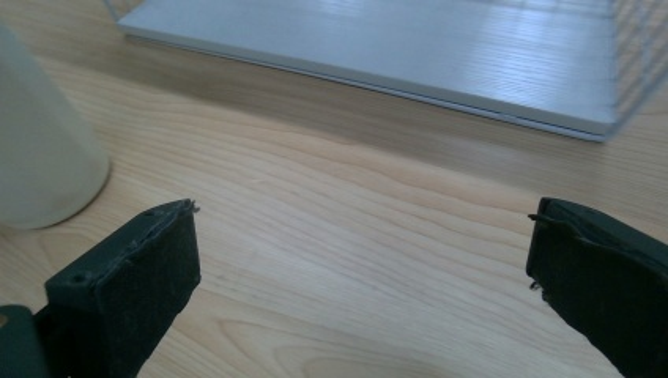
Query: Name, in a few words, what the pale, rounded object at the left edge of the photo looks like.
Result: A cup or similar container
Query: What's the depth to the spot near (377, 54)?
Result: 253 millimeters
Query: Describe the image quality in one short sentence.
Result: The image is somewhat soft and grainy.
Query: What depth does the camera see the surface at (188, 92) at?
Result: 268 millimeters
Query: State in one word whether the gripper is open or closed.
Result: Open
